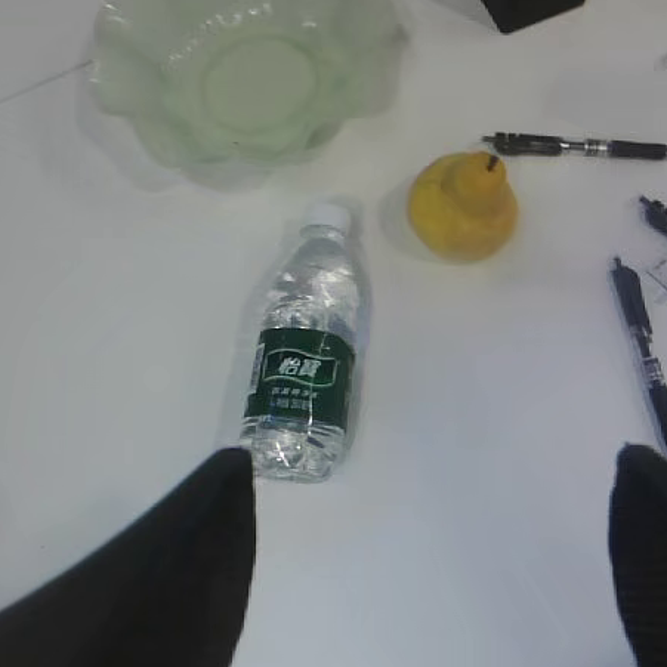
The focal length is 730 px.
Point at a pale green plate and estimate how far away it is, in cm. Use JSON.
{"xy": [225, 68], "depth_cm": 57.2}
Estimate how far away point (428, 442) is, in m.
0.463
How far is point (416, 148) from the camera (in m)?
0.542
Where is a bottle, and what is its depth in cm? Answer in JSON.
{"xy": [293, 434], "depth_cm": 41.3}
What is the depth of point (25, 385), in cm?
48.8
